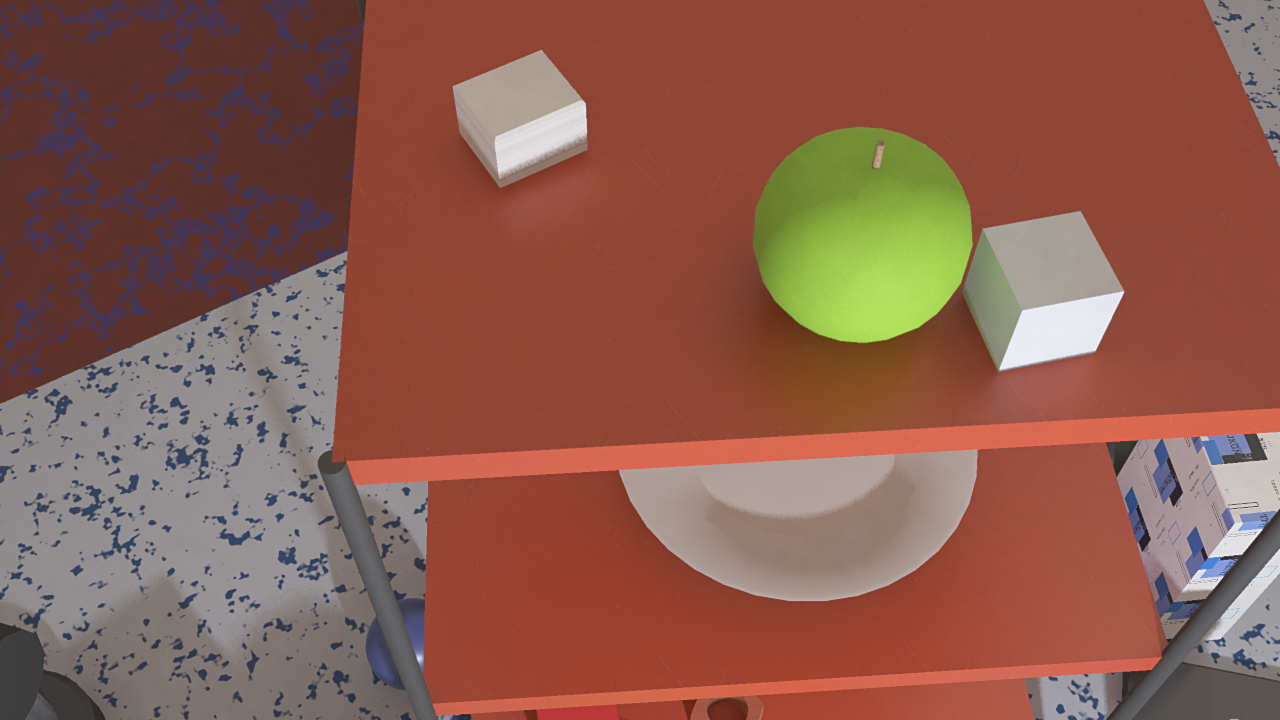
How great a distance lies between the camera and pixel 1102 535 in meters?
0.650

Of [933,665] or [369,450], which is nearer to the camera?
[369,450]

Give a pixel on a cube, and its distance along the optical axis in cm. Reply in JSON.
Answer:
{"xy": [1041, 291], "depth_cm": 42.1}

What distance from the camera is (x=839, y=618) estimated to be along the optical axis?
62.6 cm

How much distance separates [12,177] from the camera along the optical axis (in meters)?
2.082

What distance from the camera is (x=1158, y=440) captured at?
2.643ft

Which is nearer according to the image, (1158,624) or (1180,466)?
(1158,624)

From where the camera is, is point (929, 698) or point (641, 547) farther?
point (929, 698)

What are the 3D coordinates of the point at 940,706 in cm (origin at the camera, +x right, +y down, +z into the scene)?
(18.5, 21.3, 82.4)

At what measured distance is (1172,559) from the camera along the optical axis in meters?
0.800

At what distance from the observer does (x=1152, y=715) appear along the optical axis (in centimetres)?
82.8

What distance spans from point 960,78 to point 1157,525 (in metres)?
0.408

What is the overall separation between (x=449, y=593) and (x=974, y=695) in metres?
0.368

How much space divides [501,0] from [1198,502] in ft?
1.597

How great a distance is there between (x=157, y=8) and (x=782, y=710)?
192.6 centimetres

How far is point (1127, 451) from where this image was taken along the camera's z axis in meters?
0.883

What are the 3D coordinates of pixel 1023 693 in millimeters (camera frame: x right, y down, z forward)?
(237, 206, 828)

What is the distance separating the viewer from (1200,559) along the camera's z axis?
76.5 cm
